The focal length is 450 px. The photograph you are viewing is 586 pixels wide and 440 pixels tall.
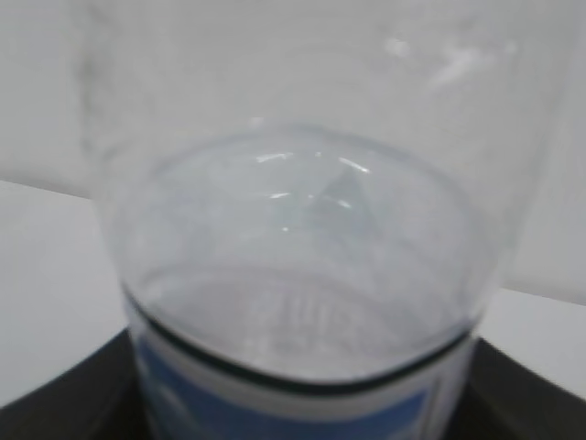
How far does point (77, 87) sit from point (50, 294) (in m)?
0.213

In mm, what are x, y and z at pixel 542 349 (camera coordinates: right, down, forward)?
(197, 117, 360)

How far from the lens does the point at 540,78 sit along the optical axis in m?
0.364

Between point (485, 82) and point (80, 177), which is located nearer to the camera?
point (485, 82)

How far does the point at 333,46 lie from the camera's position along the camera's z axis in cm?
39.0

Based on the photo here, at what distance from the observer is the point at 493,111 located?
1.263 feet

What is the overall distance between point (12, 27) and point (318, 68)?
31.0 centimetres

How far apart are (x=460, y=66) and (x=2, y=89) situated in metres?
0.463

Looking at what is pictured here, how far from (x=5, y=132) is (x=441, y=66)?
470 millimetres

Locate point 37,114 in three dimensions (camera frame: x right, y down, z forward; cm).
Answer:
(-27.7, -9.6, 48.8)

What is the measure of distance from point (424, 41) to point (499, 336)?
0.249 m

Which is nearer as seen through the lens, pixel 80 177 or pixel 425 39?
pixel 425 39

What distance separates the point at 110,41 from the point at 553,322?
1.558 feet

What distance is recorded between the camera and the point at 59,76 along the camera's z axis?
460mm

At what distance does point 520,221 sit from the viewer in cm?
41.8

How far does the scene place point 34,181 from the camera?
533mm

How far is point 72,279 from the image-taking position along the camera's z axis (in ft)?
1.287

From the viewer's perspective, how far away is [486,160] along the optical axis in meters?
0.396

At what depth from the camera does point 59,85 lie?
0.465 m

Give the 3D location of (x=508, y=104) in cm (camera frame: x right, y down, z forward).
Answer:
(17.9, -8.3, 37.9)
